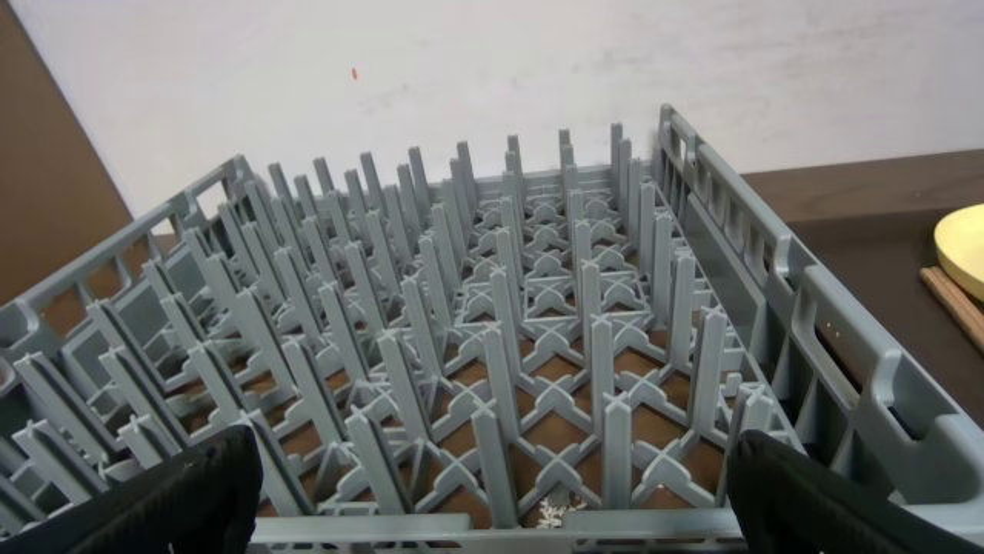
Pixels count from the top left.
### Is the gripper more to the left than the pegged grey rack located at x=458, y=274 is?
No.

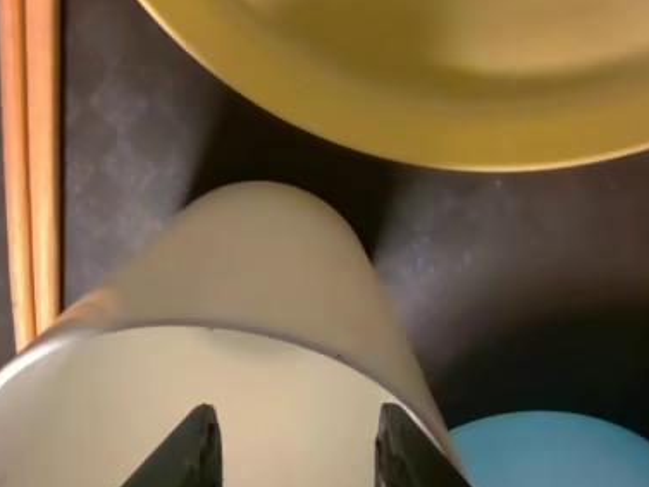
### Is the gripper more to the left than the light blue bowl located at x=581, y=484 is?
Yes.

